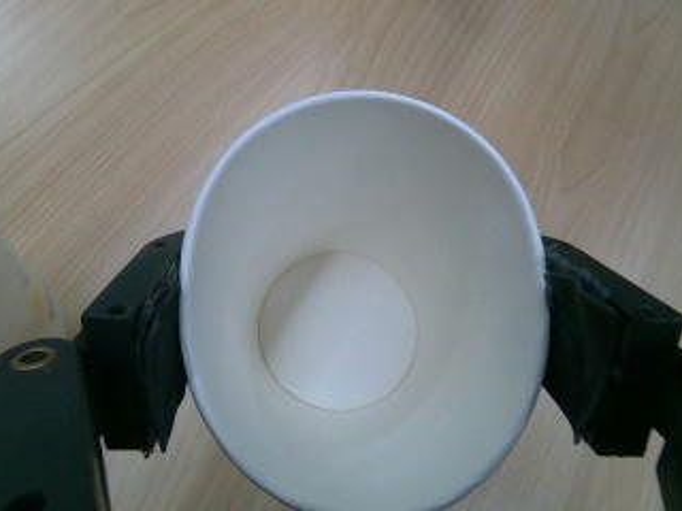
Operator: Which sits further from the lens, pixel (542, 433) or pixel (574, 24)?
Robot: Pixel (574, 24).
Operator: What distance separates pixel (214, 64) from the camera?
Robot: 21.8 centimetres.
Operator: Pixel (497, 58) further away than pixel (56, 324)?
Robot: Yes.
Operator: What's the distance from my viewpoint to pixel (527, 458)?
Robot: 18.0 centimetres.
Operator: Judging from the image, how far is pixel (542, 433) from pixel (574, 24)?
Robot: 22.5 centimetres.
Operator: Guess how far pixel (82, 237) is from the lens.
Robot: 17.8 centimetres.
